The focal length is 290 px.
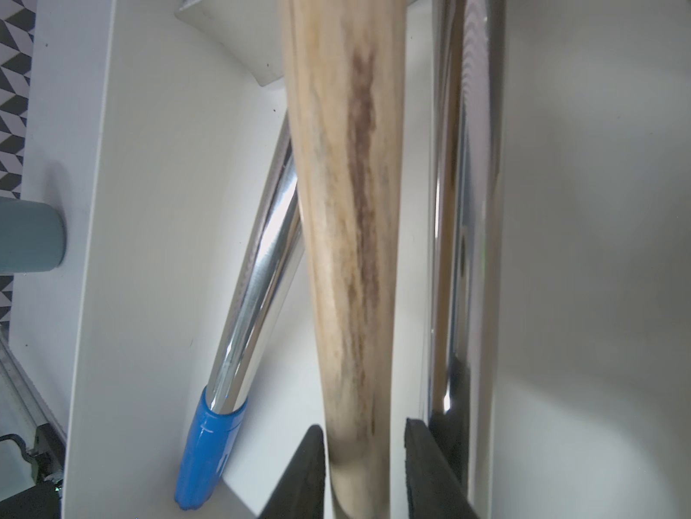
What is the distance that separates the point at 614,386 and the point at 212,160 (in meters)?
0.225

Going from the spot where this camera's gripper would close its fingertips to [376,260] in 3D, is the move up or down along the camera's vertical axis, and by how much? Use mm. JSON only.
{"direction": "up", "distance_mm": 53}

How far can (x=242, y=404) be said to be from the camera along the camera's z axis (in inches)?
6.42

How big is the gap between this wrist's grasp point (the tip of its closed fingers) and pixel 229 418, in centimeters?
9.7

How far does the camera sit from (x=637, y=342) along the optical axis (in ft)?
0.353

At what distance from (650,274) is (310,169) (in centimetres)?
12.6

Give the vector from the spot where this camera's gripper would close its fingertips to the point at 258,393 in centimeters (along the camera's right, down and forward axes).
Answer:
(-5.5, 2.9, 9.4)

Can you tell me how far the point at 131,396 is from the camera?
179mm

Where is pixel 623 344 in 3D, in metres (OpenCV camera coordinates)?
(0.103, 0.029, 0.109)

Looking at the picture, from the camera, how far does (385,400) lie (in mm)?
74

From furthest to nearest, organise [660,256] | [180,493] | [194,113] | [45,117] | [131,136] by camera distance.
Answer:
[45,117], [180,493], [194,113], [131,136], [660,256]

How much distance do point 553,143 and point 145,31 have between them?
7.51 inches

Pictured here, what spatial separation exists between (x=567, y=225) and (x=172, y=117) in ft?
0.646

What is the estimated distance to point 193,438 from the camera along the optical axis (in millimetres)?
169

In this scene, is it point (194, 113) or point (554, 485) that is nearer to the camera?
point (554, 485)

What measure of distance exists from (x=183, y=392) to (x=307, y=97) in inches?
8.95

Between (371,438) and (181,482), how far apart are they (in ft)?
0.640

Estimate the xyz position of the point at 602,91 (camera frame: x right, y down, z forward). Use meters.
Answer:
(0.094, -0.058, 0.111)

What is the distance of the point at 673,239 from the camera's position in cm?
10.3

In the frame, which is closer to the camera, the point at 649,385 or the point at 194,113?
the point at 649,385

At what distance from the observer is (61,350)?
0.326 m

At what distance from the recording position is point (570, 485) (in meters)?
0.116

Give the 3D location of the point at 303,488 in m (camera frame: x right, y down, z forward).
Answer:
(-0.010, 0.052, 0.069)

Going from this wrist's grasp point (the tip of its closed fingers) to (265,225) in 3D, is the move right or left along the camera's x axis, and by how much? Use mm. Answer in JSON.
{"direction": "left", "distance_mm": 29}

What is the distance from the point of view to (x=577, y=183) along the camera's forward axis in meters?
0.114

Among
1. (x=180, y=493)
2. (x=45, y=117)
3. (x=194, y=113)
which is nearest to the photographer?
(x=194, y=113)

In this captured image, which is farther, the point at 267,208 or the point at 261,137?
the point at 261,137
